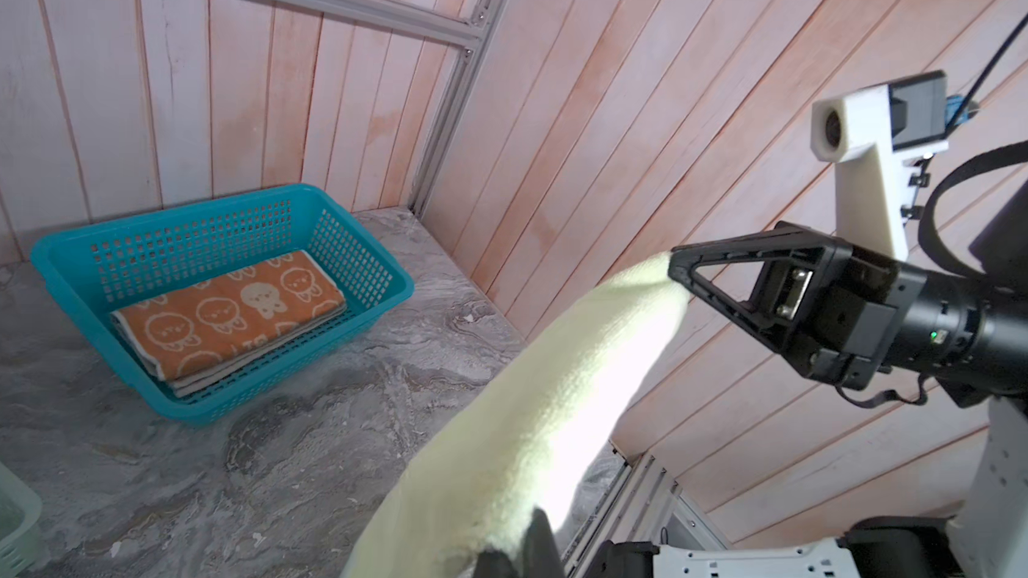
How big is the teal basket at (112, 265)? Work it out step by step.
Actual size ≈ 35.6 cm
Opposite edges: (97, 348), (337, 205)
Apparent size = √((337 - 97)² + (348 - 205)²) = 279 px
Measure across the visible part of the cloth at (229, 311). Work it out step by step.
Actual size ≈ 13.4 cm
Opposite edges: (217, 276), (248, 362)
Apparent size = √((248 - 217)² + (362 - 276)²) = 91 px
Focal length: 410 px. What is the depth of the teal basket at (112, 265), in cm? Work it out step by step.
Distance = focal length · actual size / apparent size = 410 · 35.6 / 279 = 52.3 cm
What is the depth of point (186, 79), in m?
0.519
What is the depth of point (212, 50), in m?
0.518
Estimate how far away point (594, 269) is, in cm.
79.3
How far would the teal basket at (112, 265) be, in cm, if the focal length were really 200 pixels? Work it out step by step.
Distance = focal length · actual size / apparent size = 200 · 35.6 / 279 = 25.5 cm
